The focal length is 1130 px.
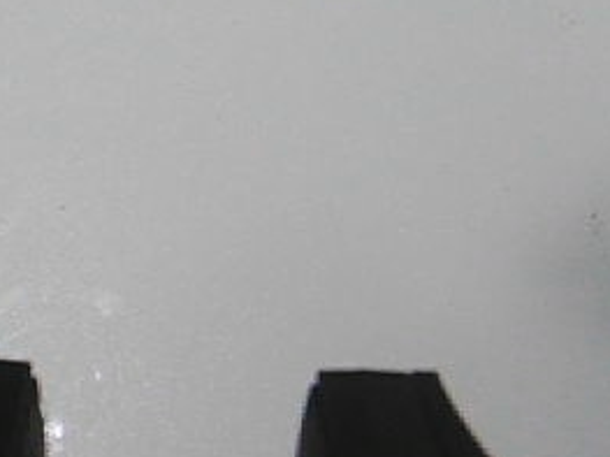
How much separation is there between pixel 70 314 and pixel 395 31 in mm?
215

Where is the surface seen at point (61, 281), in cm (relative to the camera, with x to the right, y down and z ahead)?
(-9.7, 2.1, 44.6)

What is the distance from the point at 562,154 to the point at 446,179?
0.174 feet

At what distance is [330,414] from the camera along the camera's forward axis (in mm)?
109

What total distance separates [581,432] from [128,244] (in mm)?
185

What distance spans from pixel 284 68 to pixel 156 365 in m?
0.168

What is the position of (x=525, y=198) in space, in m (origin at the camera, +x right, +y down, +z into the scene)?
(0.091, -0.013, 0.490)

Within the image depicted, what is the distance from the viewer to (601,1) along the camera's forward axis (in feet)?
1.867

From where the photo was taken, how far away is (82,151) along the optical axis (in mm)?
488

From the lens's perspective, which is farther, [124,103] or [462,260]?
[124,103]

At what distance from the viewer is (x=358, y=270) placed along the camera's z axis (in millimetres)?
460

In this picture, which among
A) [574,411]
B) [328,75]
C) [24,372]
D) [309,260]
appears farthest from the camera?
[328,75]

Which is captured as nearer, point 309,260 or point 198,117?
point 309,260

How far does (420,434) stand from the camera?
0.107 m

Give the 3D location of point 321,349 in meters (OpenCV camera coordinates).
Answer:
(0.006, 0.046, 0.436)

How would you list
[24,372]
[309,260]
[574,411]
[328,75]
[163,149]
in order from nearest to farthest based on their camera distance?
1. [24,372]
2. [574,411]
3. [309,260]
4. [163,149]
5. [328,75]

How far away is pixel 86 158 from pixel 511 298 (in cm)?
18.5

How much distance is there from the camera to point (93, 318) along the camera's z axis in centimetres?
43.7

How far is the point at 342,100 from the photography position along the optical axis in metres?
0.518

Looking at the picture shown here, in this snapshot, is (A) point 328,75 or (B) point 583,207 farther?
(A) point 328,75

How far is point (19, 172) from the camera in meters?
0.478

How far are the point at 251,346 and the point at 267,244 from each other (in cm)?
4.9

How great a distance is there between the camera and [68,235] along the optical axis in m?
0.461
